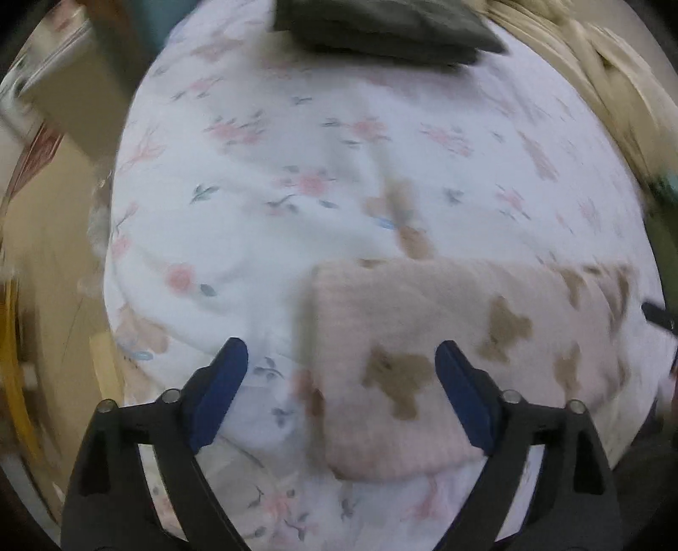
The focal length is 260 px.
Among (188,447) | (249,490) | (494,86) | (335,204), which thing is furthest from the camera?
(494,86)

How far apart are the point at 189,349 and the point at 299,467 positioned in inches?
3.97

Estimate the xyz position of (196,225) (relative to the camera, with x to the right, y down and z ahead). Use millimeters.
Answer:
(-107, -36, 170)

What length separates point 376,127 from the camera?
0.211m

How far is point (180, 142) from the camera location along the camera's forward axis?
0.633 feet

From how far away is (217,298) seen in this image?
6.12 inches

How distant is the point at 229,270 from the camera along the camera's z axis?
16.3 centimetres

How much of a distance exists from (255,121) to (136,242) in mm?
151

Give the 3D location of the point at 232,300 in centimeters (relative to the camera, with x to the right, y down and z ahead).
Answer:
(-7.0, 1.7, 15.8)

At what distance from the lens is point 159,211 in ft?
0.567

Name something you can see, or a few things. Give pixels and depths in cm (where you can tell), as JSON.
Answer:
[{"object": "dark folded garment", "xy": [381, 25]}, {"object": "floral bedsheet", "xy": [318, 178], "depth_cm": 18.7}, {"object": "folded pink bear-print pants", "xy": [453, 311], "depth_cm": 15.7}, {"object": "white floral sheet", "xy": [296, 203], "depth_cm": 18.2}]

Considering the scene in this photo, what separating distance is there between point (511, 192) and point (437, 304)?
17.0 cm

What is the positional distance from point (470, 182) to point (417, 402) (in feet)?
0.640

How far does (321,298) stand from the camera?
154 mm

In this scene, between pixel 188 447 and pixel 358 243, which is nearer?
pixel 188 447

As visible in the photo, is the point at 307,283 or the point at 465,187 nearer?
the point at 307,283

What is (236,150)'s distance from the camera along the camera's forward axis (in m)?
0.193

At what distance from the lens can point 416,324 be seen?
0.152 metres
